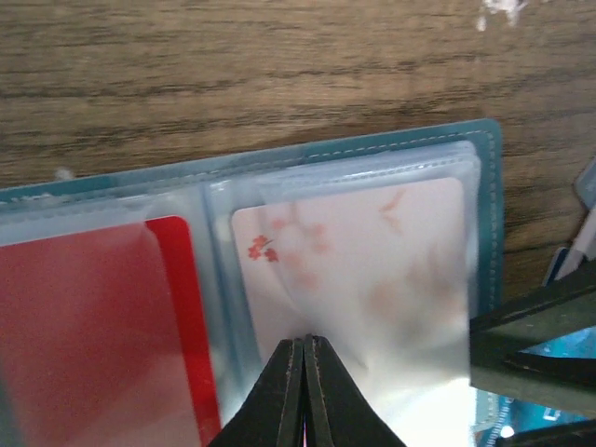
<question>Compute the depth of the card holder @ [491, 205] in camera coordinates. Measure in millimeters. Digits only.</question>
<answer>113</answer>
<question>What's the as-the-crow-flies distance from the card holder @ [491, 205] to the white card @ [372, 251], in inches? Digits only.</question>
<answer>2.0</answer>
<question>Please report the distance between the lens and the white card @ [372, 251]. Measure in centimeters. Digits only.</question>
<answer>8.9</answer>
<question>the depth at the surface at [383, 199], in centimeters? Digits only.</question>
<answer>8.7</answer>
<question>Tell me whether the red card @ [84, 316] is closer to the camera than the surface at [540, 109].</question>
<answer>Yep</answer>
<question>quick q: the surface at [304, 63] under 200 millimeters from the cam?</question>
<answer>Yep</answer>
